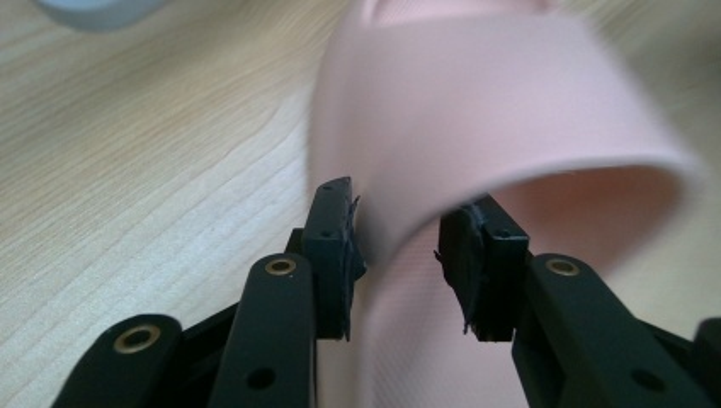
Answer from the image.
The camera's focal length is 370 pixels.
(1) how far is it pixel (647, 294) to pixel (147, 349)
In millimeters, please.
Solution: 201 mm
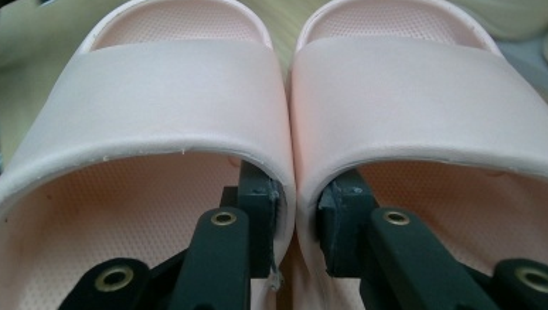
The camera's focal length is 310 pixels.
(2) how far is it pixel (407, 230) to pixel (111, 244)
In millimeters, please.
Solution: 140 mm
